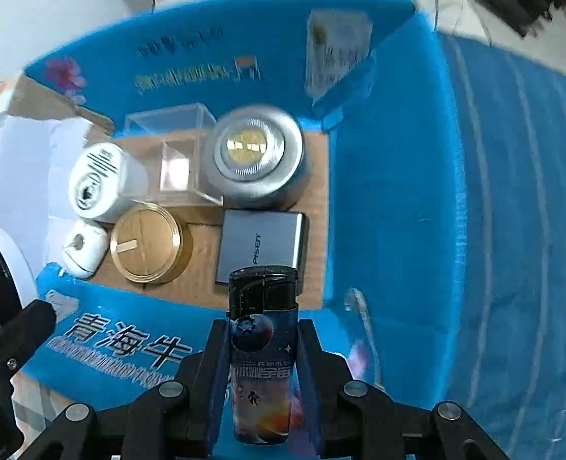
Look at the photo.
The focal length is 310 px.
- What is the depth value of the spot at pixel 91,42? Give it in cm.
- Approx. 15.1 cm.
- What is the depth value of the spot at pixel 348,313? Give it in cm.
- Approx. 20.9 cm.
- If I drew a straight line from the spot at pixel 326,319 to the spot at pixel 307,369, how long would it be? Give it in cm.
- Approx. 13.3 cm.
- Distance between the spot at pixel 91,42 and the spot at pixel 64,90 please
Give it in cm.
- Approx. 6.9 cm.
- Estimate depth: the spot at pixel 307,369. Give it in cm.
- Approx. 8.4 cm.
- Let me know the depth of the spot at pixel 326,319. Give it in cm.
- Approx. 21.3 cm.
